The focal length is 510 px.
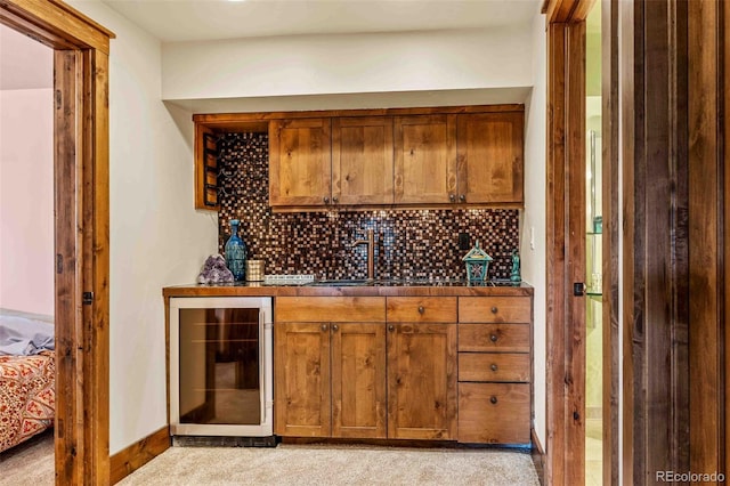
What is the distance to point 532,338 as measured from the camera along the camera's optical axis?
2.86 meters

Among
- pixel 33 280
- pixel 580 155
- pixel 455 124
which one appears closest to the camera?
pixel 580 155

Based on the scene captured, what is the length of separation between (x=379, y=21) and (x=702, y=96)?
2098mm

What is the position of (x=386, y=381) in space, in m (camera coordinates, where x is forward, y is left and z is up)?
(2.96, -0.12, -0.80)

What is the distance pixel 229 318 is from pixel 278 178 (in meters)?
0.96

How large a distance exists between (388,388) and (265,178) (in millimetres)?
1733

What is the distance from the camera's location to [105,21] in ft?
8.30

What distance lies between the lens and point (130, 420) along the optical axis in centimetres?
269

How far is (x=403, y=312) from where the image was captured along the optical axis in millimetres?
2943

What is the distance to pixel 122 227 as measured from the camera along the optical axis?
264 centimetres

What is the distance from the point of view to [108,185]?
8.33 ft

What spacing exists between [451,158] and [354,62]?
2.77ft

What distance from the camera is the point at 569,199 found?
2.20m

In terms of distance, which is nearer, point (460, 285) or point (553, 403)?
point (553, 403)

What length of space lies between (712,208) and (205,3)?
2.46m

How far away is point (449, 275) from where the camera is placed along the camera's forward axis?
3541 millimetres

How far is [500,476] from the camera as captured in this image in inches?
102

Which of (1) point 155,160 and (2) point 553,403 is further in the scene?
(1) point 155,160

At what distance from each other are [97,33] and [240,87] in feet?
2.58

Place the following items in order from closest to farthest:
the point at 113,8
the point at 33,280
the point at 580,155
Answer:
the point at 580,155 → the point at 113,8 → the point at 33,280

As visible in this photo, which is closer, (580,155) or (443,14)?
(580,155)

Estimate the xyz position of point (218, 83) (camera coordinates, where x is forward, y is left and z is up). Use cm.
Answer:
(303, 87, 95)

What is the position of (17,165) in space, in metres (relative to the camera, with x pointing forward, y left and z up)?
(3.92, 2.67, 0.59)
